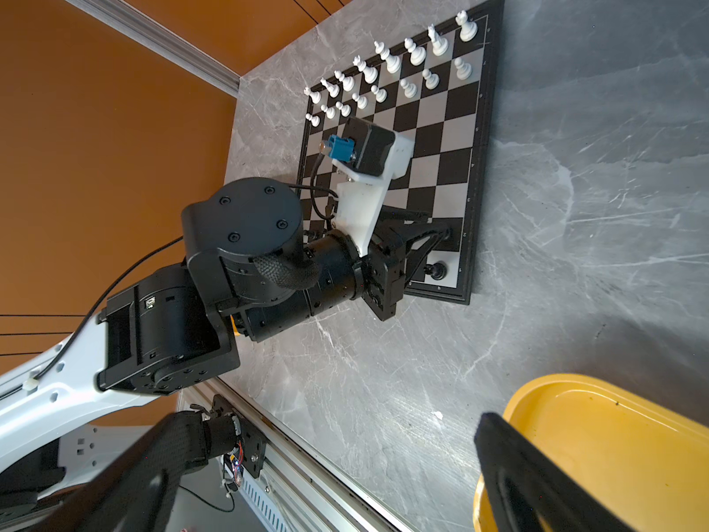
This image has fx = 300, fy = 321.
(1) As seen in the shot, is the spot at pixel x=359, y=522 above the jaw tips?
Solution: No.
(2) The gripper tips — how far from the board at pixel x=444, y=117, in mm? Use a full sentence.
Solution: The distance separating the board at pixel x=444, y=117 from the fingertips is 356 mm.
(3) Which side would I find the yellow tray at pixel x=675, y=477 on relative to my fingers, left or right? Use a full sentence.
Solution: The side of the gripper that the yellow tray at pixel x=675, y=477 is on is the right.
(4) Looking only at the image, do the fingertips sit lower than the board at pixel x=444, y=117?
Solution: Yes.
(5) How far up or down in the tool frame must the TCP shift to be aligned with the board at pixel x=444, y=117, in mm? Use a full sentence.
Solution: The TCP, moving up or down in the end effector's frame to center on the board at pixel x=444, y=117, needs to go 68 mm up.
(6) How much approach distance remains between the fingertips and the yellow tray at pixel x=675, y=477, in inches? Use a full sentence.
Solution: Only counting the approach direction, the yellow tray at pixel x=675, y=477 is forward of the fingertip plane by 2.3 in.
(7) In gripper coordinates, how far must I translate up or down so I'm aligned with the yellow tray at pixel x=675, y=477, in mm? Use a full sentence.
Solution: The TCP, moving up or down in the end effector's frame to center on the yellow tray at pixel x=675, y=477, needs to go 137 mm down.
